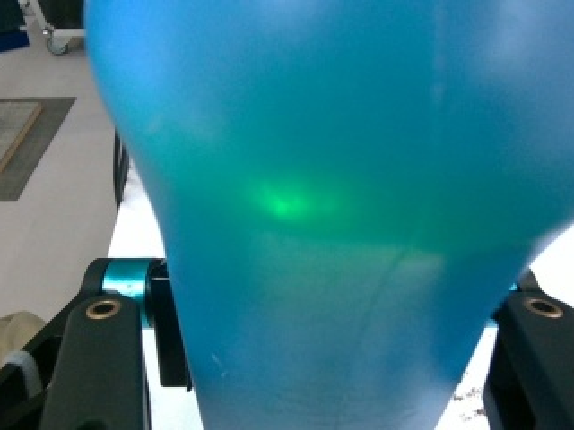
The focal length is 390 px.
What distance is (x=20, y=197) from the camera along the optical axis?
3.839 ft

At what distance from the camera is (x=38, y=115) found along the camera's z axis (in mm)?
1444

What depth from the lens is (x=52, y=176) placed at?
4.066 feet

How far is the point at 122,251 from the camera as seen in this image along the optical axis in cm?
29.1

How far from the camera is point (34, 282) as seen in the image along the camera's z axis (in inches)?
38.62

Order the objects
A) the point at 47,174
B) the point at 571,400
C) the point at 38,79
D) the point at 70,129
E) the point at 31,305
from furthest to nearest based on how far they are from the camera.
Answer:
the point at 38,79 > the point at 70,129 > the point at 47,174 > the point at 31,305 > the point at 571,400

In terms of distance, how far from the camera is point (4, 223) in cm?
110.1

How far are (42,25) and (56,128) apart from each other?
0.540 m

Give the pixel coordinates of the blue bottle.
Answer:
(343, 205)

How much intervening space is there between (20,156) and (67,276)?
1.933 feet

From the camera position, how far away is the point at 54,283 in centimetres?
97.9

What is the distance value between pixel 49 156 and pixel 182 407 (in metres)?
1.365

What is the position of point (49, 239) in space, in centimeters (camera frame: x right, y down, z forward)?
(-68.6, 7.0, 107.1)

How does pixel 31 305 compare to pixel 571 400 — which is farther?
pixel 31 305

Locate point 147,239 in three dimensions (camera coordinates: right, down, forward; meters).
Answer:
(-0.110, 0.019, 0.299)

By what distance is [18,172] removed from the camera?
1.240 m

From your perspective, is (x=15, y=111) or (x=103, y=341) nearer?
(x=103, y=341)

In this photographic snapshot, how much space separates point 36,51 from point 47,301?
1457mm
